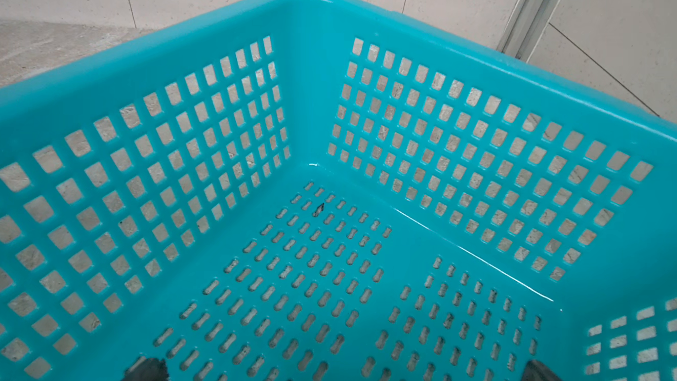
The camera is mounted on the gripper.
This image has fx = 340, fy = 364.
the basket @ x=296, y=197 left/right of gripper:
left
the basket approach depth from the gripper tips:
6 inches
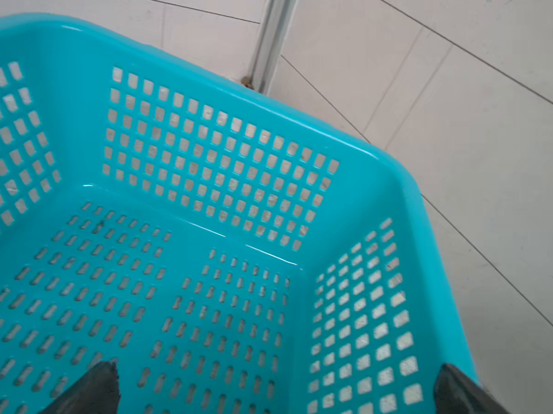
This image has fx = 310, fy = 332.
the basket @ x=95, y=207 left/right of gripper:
left
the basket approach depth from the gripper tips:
6 inches
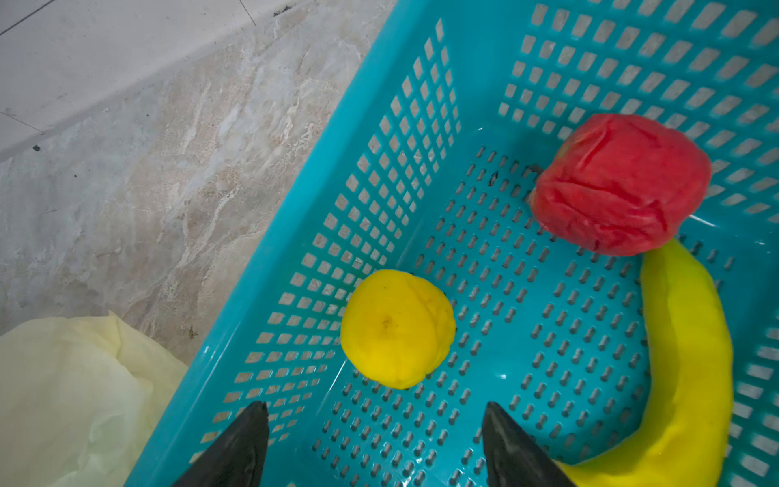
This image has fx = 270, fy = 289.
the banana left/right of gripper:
right
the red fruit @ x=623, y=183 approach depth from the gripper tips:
3 inches
